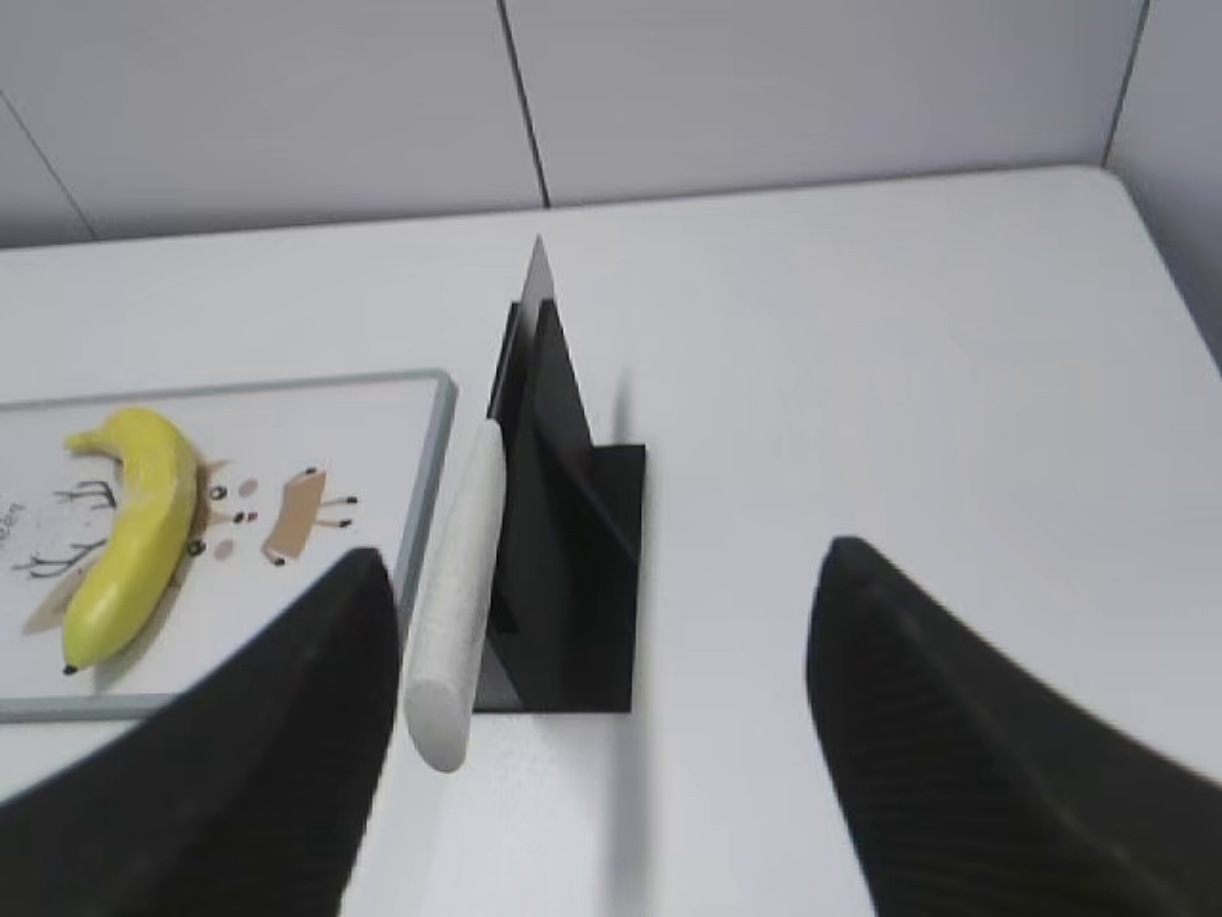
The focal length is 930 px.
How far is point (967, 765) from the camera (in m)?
0.075
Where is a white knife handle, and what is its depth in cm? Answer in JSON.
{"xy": [451, 610], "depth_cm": 29.7}
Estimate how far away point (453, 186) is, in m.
0.697
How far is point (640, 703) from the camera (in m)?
0.423
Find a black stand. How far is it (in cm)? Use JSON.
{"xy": [562, 616], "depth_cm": 42.4}
